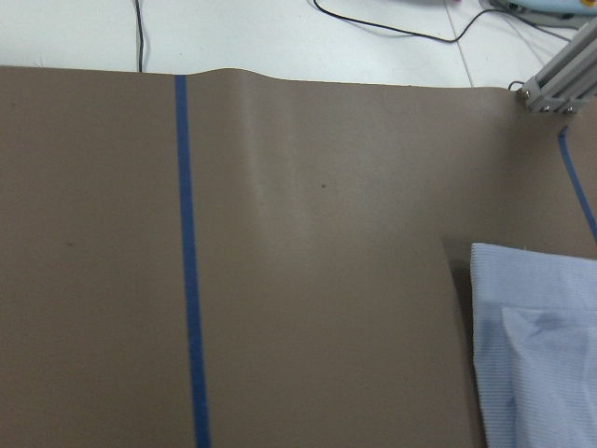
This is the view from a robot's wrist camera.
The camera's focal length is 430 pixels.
Could you estimate how far the spot at (x=89, y=176) is from the camera? Reply in plain English. From where the picture was taken, the spot at (x=89, y=176) is about 0.366m away.
how far is the spot at (x=106, y=434) from the spot at (x=89, y=176) in real life
Reply in plain English. Going straight from the spot at (x=89, y=176) to the spot at (x=106, y=434) covers 0.202m.
Tell me the distance between the spot at (x=197, y=267) and the spot at (x=255, y=260). Reply in plain English. The spot at (x=197, y=267) and the spot at (x=255, y=260) sit about 0.047m from each other.
Assess if the spot at (x=106, y=434) is at a larger distance from the camera than the spot at (x=263, y=145). True or false? False.
How far is the spot at (x=263, y=145) to the spot at (x=307, y=15)? Reply in plain English. The distance separating the spot at (x=263, y=145) and the spot at (x=307, y=15) is roughly 0.316m.
In terms of depth, which comes first from the camera: the spot at (x=209, y=291) or the spot at (x=307, y=15)? Reply in plain English. Between the spot at (x=209, y=291) and the spot at (x=307, y=15), the one that comes first in depth is the spot at (x=209, y=291).
